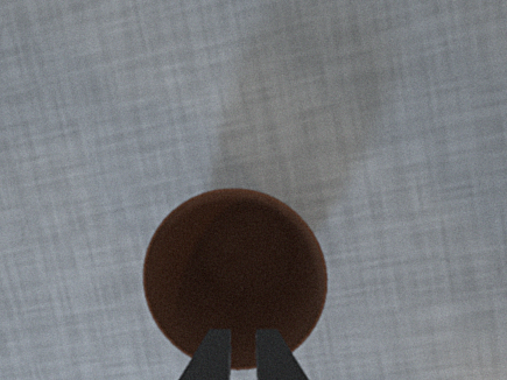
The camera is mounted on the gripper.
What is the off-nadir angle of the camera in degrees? 4°
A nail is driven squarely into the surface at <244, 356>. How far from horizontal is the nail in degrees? 1°
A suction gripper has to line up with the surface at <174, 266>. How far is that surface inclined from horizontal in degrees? 80°
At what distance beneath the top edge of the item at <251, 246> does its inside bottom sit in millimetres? 71 mm
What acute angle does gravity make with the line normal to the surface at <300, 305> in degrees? 82°
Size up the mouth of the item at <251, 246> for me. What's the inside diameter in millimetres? 88 mm
